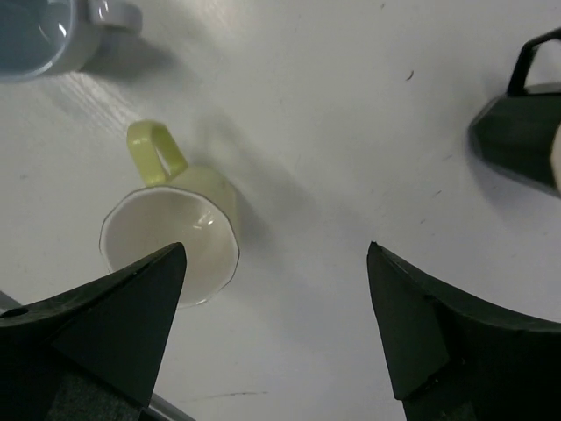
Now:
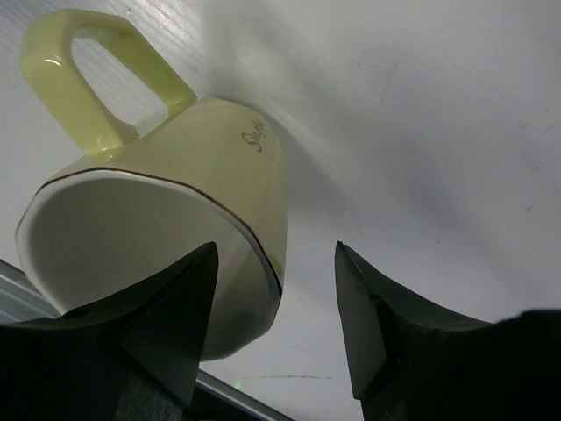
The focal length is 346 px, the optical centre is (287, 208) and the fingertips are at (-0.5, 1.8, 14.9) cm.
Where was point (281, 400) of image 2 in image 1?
out of view
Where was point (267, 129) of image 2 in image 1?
[228, 184]
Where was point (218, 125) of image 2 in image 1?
[206, 177]
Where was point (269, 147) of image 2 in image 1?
[230, 193]
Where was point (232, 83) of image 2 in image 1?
[206, 159]
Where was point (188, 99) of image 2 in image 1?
[184, 165]
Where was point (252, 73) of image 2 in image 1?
[218, 154]
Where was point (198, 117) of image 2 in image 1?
[195, 173]
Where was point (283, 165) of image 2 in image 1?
[237, 204]
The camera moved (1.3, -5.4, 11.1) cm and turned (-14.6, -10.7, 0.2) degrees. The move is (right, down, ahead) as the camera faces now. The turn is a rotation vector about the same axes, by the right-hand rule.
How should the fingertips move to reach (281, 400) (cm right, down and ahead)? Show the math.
In image 1: out of view, so can't triangulate
Estimated depth ≈ 35.1 cm
Right of the camera = (x - centre x) · depth / focal length = (281 - 287) · 35.1 / 346 = -0.6 cm
Down from the camera = (y - centre y) · depth / focal length = (400 - 208) · 35.1 / 346 = 19.5 cm
From the fingertips = (right, down, depth) - fingertips = (-0.6, 19.5, 35.1) - (-0.5, 1.8, 14.9) = (-0.1, 17.7, 20.2) cm
Is that point where the fingertips would close? no
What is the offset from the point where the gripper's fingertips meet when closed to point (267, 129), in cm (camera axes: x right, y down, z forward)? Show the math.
In image 1: (228, 184)
Lens distortion: small
Corrected for the turn = (228, 184) rotated by (14.6, 10.7, -0.2) degrees = (292, 93)
Disparity in y = 93 - 129 = -36 px
Pixels from centre = 93 - 208 = -115 px
Depth = (focal length · move down - pixels from centre · move ahead) / disparity = (346 · (-5.4) - (-115) · 11.1) / (-36) = (-1868.4 - (-1276.5)) / (-36) = -591.9 / (-36) = 16.4 cm
Right of the camera = (x - centre x) · depth / focal length = (267 - 287) · 16.4 / 346 = -0.9 cm
Down from the camera = (y - centre y) · depth / focal length = (129 - 208) · 16.4 / 346 = -3.7 cm
From the fingertips = (right, down, depth) - fingertips = (-0.9, -3.7, 16.4) - (-0.5, 1.8, 14.9) = (-0.4, -5.5, 1.5) cm
Is that point where the fingertips would close? no
